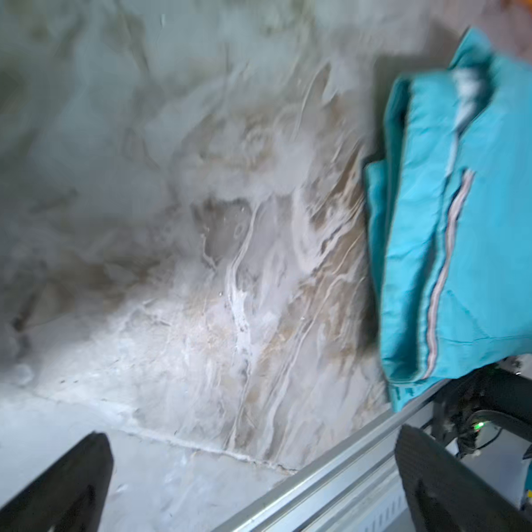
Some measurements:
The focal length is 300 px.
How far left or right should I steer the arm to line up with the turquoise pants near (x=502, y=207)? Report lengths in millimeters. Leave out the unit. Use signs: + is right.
222
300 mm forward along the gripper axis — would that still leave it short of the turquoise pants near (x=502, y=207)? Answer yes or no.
no
